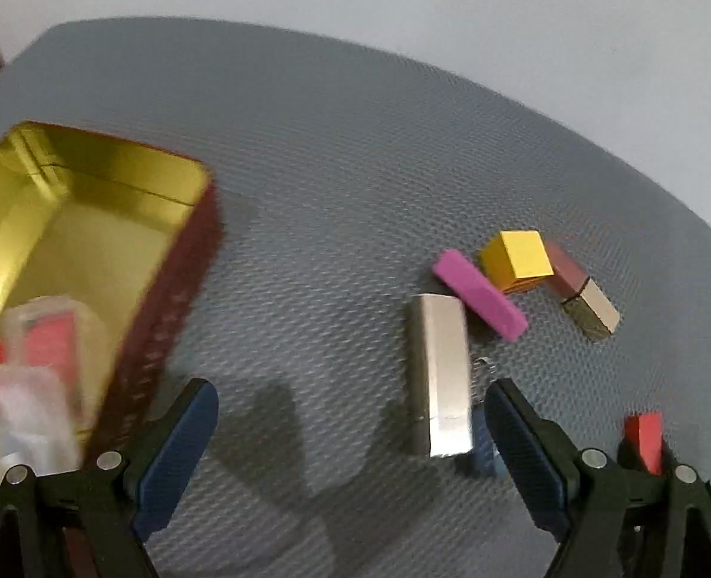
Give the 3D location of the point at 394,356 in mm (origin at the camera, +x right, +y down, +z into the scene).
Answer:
(21, 37, 200)

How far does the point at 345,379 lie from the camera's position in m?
0.19

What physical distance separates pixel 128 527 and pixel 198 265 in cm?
15.4

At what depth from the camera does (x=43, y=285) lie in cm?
17.3

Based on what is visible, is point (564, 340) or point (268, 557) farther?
point (564, 340)

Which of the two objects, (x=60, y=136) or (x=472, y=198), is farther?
(x=472, y=198)

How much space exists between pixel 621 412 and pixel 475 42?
0.33m

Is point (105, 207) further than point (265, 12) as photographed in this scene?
No

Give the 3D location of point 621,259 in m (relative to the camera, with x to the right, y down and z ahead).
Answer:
(0.233, -0.023, 0.262)

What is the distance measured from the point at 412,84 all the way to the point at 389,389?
0.845ft

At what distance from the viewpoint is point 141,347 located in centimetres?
14.6

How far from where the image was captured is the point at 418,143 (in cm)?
26.3

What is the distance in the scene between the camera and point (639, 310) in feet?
0.81

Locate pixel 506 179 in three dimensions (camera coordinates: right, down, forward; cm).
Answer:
(12.0, -8.6, 26.6)

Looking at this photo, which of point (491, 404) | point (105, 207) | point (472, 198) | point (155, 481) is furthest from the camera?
point (472, 198)

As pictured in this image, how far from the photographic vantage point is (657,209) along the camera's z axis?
0.31 m

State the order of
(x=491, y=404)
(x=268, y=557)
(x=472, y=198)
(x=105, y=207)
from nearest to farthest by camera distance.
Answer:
(x=491, y=404) → (x=268, y=557) → (x=105, y=207) → (x=472, y=198)

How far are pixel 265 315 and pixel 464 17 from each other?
289 mm

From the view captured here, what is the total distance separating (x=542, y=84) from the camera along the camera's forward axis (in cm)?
28.6

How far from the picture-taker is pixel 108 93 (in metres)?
0.24

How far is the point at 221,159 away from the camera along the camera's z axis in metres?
0.23

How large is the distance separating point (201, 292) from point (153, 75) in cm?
22.3

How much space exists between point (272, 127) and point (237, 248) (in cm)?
10.3
